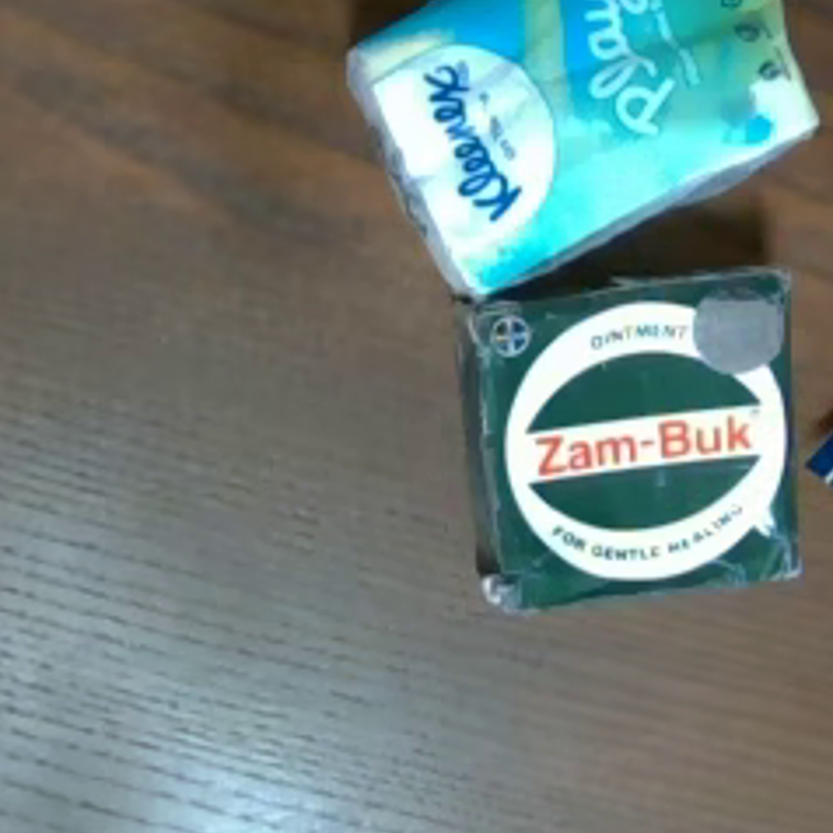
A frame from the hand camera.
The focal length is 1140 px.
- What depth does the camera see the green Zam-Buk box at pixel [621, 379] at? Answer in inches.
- The depth is 8.7 inches.
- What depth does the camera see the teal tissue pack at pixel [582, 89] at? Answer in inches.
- The depth is 8.0 inches.
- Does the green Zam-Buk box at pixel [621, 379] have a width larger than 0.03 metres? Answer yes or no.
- Yes
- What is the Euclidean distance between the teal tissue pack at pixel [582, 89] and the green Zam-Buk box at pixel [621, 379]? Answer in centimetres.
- Around 5.5 centimetres, point to point.
